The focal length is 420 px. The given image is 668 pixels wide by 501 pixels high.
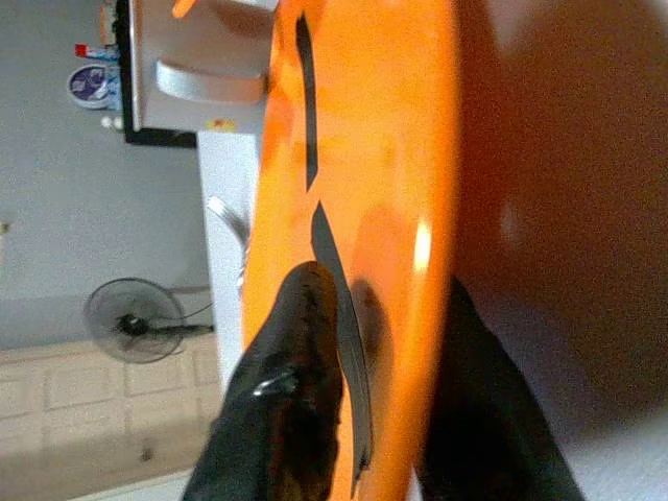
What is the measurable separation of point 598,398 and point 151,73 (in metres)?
0.264

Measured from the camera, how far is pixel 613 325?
0.251 feet

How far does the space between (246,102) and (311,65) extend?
0.368ft

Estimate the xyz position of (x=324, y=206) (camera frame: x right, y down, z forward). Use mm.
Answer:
(-4, -13, 143)

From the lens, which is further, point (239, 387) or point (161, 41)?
point (161, 41)

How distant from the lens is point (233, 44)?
25.4cm

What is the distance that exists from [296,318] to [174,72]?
21.7 centimetres

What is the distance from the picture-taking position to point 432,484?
61mm

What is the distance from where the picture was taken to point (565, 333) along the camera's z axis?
8.2 centimetres

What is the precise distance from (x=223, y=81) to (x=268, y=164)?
5.6cm

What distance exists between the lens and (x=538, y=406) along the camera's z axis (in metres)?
0.063

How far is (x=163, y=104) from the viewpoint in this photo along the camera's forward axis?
0.264 metres

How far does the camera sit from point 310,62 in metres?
0.166

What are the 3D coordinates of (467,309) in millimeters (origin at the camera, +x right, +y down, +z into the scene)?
(22, 11, 70)

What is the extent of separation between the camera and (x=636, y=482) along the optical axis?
0.076m

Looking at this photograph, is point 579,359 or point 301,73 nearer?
point 579,359

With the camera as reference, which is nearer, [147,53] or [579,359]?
[579,359]

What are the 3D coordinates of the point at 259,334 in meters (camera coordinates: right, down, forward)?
(-0.013, 0.016, 0.074)

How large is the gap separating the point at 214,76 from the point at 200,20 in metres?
0.033

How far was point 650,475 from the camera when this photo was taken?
0.074m

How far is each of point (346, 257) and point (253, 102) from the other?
18.6 centimetres
